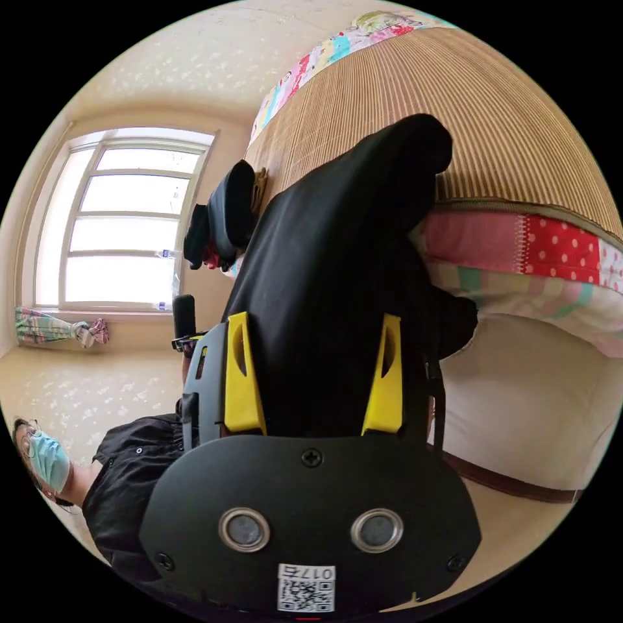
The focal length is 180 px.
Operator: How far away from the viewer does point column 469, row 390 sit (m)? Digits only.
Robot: 0.527
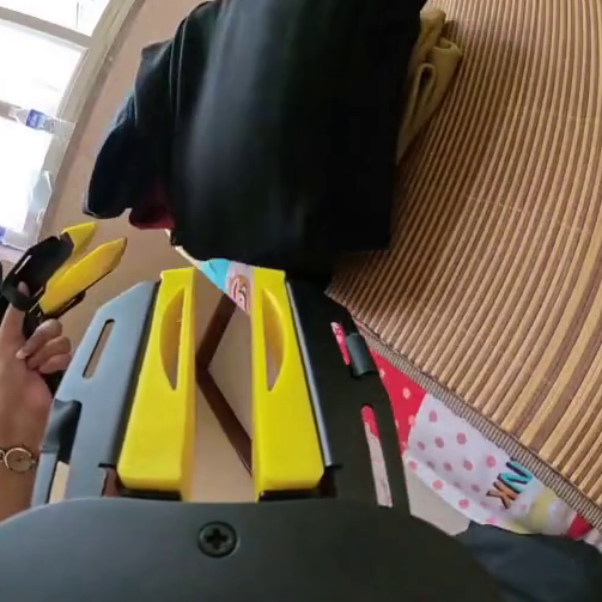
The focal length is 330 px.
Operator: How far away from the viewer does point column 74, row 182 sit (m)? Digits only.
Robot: 0.917
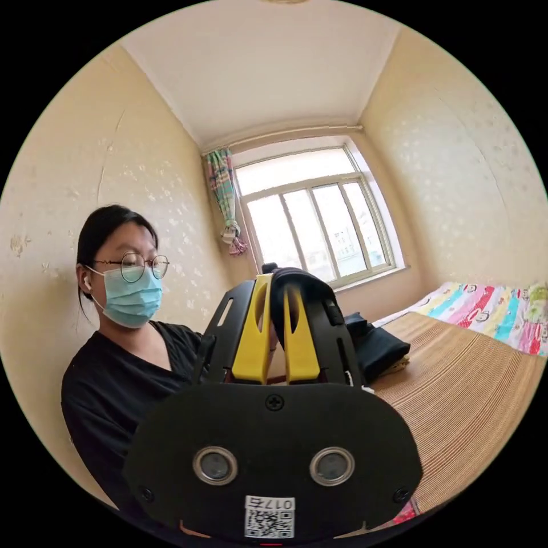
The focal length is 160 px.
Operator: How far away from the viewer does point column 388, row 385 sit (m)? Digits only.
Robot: 0.559
